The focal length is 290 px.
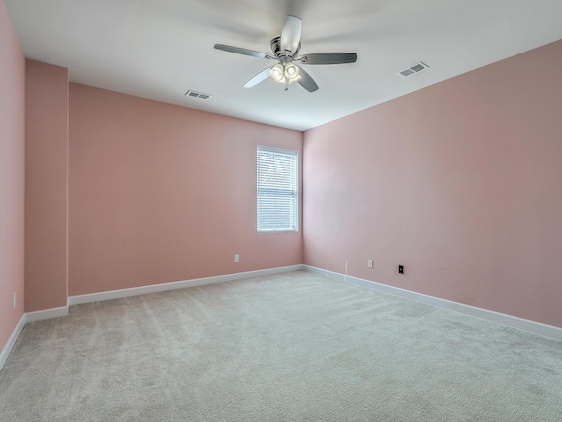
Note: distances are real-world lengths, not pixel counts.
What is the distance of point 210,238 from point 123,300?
1457 mm

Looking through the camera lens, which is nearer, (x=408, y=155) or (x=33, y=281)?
(x=33, y=281)

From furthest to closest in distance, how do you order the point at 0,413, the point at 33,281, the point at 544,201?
the point at 33,281
the point at 544,201
the point at 0,413

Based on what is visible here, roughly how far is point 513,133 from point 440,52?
3.60 ft

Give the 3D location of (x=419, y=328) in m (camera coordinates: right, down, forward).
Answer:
(1.38, 1.17, 2.87)

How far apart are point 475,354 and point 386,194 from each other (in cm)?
232

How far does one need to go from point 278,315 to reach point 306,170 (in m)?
3.13

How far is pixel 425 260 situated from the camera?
12.0 feet

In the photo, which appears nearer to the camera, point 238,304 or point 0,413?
point 0,413

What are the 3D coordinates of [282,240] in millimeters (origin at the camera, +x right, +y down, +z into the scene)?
(35, 550, 5478)

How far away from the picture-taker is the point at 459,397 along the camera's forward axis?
5.84 ft

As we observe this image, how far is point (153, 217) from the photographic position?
4251 millimetres

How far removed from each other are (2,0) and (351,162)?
13.5 ft

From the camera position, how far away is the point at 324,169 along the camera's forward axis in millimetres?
5248

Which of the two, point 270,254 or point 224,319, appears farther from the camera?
point 270,254

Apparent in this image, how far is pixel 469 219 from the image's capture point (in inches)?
128

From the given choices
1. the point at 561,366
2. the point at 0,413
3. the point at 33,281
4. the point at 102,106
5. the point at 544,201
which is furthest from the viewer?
the point at 102,106

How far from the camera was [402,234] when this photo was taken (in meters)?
3.95

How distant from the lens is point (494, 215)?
9.93 feet

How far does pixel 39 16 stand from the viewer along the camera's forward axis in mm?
2445

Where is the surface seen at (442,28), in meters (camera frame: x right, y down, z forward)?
(1.37, -1.55, 2.43)

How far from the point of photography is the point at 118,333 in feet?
9.27

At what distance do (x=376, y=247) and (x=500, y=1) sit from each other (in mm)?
3023
